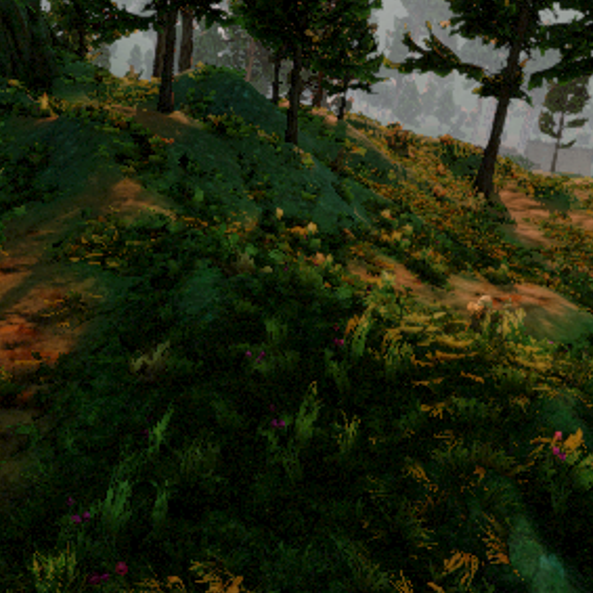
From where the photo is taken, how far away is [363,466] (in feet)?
14.5

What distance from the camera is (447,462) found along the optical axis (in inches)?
176

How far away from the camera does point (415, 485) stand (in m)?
4.35

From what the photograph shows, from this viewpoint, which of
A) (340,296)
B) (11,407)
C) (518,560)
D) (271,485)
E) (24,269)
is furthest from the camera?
(24,269)

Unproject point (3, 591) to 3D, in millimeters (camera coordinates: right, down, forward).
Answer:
(-1422, 1374, 3399)

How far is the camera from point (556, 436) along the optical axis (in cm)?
437

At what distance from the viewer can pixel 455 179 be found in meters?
22.4

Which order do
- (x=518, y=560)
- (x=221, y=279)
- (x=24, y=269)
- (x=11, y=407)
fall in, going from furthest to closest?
(x=24, y=269), (x=221, y=279), (x=11, y=407), (x=518, y=560)

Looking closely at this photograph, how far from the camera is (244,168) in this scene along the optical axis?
12.3 meters

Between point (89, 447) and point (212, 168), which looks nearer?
point (89, 447)

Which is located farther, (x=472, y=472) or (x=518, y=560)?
(x=472, y=472)

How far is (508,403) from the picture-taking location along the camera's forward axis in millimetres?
4806

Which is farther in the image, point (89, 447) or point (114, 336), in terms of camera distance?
point (114, 336)

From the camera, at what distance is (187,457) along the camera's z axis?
4.39 metres

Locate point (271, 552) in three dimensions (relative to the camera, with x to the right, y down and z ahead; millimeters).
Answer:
(-155, 1251, 3724)

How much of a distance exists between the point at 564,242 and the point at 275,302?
15.4 metres

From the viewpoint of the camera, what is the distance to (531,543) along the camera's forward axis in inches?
158

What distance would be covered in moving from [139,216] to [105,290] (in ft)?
6.75

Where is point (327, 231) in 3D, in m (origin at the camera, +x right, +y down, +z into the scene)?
(0.52, -1.25, 12.16)

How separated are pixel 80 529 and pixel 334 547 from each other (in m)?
1.35

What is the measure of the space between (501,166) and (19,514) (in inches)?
909

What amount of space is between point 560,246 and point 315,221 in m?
9.50

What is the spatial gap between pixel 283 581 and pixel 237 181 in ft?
29.1
